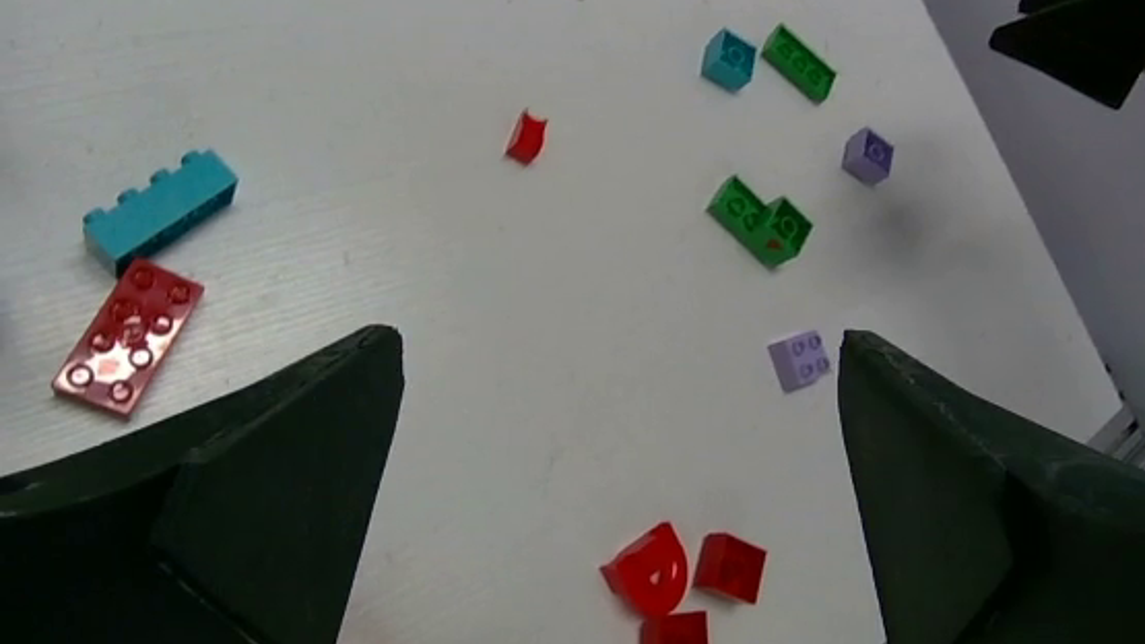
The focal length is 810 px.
Q: To reach the green lego at (787, 52) starting at the glossy red studded plastic brick at (108, 372), which would be the wrong way to move in the image, left or right?
A: left
Q: Would the glossy red studded plastic brick at (108, 372) lead if the green lego at (787, 52) and the glossy red studded plastic brick at (108, 372) got reeled in toward the camera together?
A: yes
Q: Would sliding the green lego at (787, 52) a little rightward in the image bring it nearer to the glossy red studded plastic brick at (108, 372)?
A: no
Q: Suppose a person claims the green lego at (787, 52) is closer to the lens than the glossy red studded plastic brick at (108, 372). Is that person wrong or right?
A: wrong
